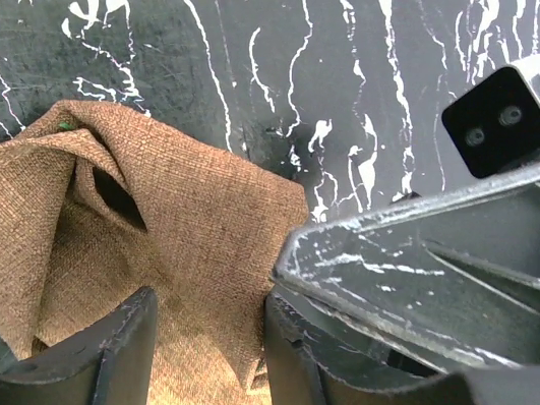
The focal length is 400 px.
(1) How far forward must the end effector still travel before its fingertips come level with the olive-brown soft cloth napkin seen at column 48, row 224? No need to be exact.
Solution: The olive-brown soft cloth napkin is 0.01m ahead.
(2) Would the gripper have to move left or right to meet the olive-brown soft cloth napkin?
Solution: Left, as far as I can tell.
